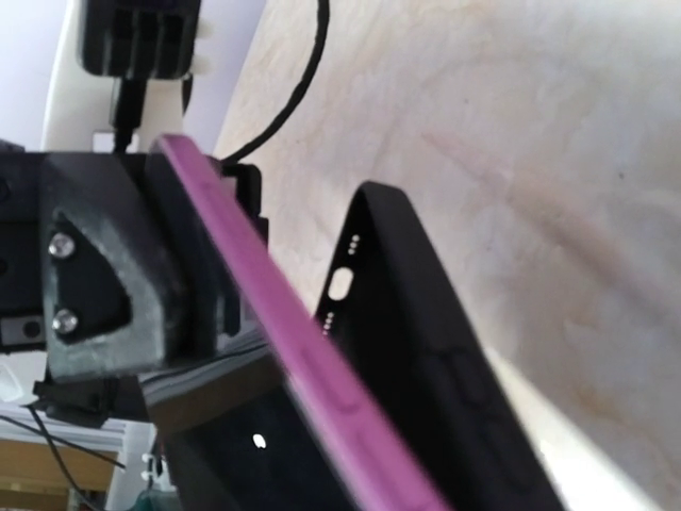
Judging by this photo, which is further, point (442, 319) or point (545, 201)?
point (545, 201)

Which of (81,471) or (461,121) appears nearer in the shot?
(461,121)

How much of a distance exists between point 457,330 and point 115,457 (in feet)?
2.764

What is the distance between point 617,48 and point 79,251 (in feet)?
0.569

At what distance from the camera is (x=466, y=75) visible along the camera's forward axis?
0.747 ft

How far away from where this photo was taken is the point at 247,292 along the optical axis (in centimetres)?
7.4

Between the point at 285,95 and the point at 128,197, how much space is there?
0.339 metres

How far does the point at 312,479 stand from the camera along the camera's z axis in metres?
0.059

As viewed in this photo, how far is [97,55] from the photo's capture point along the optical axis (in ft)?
0.473

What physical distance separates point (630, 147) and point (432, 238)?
95 millimetres

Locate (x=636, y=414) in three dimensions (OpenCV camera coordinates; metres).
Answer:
(0.080, 0.042, 0.130)

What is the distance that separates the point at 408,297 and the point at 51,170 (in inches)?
3.88

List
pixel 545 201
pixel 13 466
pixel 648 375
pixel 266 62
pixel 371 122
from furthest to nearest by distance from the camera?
pixel 13 466, pixel 266 62, pixel 371 122, pixel 545 201, pixel 648 375

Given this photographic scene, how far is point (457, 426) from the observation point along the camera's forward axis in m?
0.063

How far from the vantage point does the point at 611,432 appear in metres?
0.135

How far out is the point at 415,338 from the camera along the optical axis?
8.2cm

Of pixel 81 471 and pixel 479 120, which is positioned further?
pixel 81 471

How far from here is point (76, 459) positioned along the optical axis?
59.15 inches

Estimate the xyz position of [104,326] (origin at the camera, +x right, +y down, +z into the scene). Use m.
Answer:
(-0.063, 0.019, 0.141)

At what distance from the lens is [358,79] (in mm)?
324

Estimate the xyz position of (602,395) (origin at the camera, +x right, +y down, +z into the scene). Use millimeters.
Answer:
(75, 39, 140)

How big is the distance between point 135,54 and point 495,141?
13.3cm

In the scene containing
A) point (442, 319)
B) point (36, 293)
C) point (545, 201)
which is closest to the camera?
point (442, 319)
